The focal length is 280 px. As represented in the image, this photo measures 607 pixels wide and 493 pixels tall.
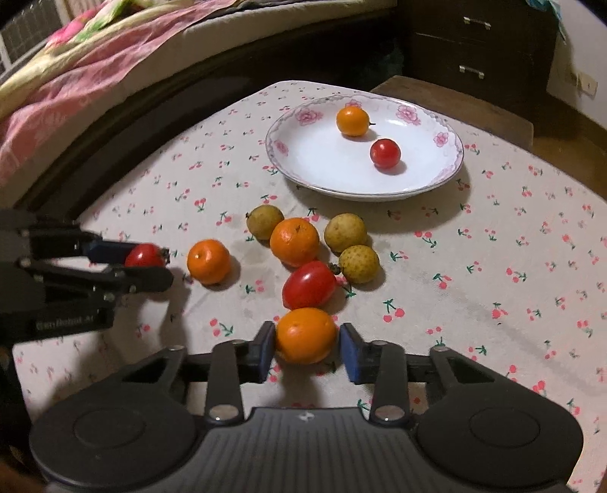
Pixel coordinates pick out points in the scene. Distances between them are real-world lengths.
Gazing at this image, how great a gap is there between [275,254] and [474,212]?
173 mm

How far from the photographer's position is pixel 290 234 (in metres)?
0.188

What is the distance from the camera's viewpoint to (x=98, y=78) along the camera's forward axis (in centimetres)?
22.3

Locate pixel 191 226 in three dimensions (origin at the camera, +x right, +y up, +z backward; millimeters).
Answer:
(-105, 34, -243)

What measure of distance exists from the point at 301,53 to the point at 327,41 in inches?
4.44

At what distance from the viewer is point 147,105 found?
1.018 feet

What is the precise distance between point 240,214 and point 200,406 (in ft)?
0.531

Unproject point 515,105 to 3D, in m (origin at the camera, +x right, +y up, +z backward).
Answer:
(0.737, 0.559, -0.675)

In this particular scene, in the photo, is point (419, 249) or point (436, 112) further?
point (436, 112)

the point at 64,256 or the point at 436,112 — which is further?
the point at 436,112

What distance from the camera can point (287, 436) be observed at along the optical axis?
5.0 centimetres

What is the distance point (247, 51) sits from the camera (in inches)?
15.28

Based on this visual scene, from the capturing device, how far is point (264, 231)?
0.205m

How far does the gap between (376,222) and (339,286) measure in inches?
2.57

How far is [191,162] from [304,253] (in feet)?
0.678

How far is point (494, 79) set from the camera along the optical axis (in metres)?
0.655

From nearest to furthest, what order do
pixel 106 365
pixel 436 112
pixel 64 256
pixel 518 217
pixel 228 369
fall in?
pixel 228 369 → pixel 64 256 → pixel 106 365 → pixel 518 217 → pixel 436 112

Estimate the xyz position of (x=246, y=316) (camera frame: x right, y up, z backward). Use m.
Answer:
(-0.041, -0.036, -0.188)

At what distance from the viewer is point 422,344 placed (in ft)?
0.530

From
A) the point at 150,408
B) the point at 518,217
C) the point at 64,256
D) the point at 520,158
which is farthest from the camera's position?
the point at 520,158

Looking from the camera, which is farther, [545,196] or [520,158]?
[520,158]

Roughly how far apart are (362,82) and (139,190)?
74.1cm

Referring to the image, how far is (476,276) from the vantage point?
18.1 cm
